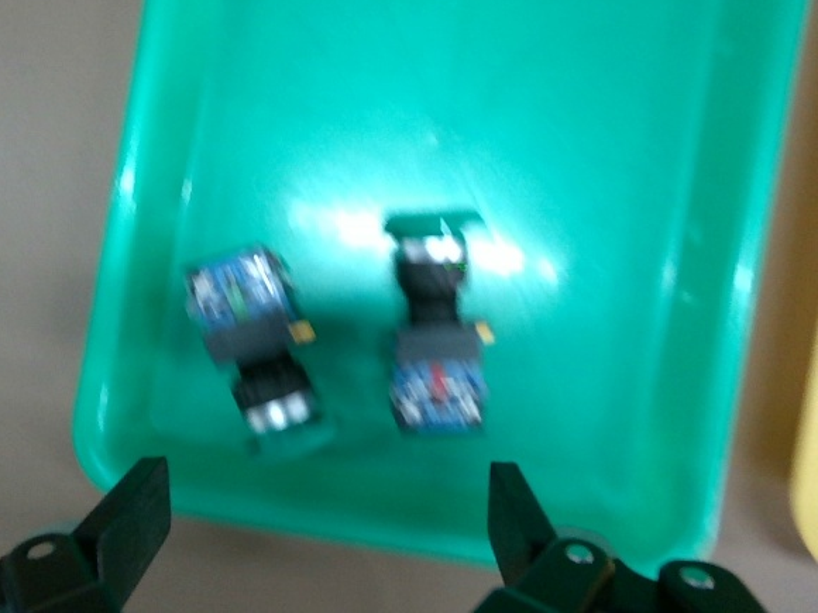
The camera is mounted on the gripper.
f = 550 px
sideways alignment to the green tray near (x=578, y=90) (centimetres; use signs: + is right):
10.1
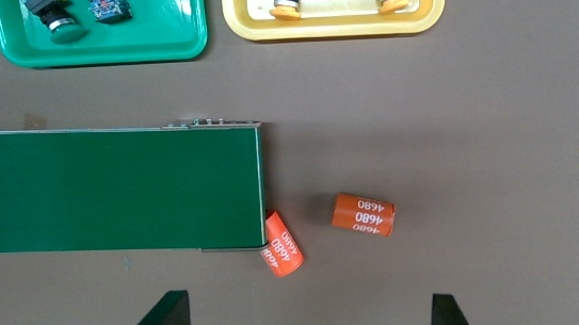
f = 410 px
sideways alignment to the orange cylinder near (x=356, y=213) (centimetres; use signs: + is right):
3.4
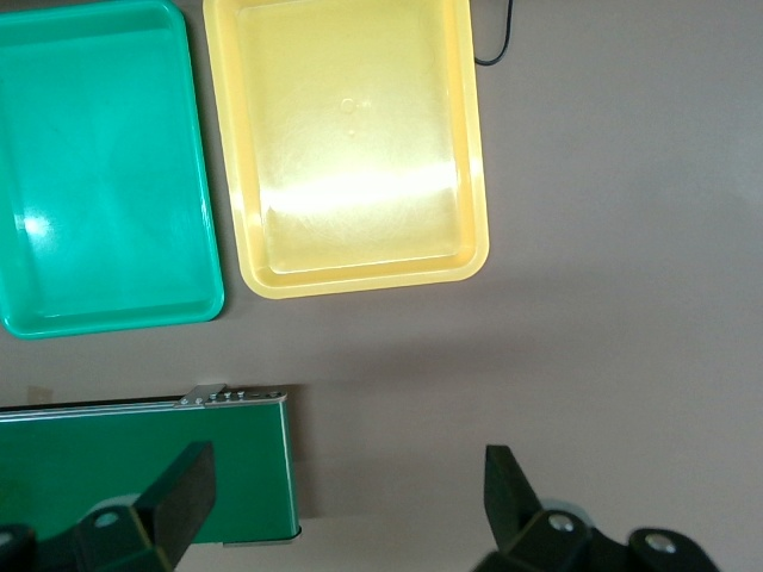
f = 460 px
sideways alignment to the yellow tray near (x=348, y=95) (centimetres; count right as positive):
-2.4
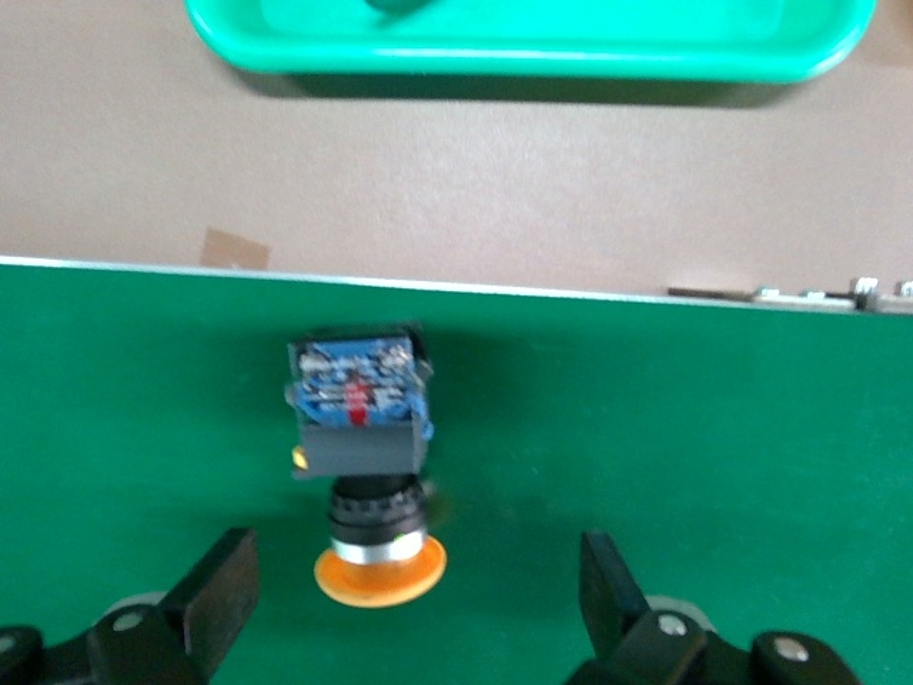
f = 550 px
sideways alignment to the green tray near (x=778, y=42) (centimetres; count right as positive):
13.5
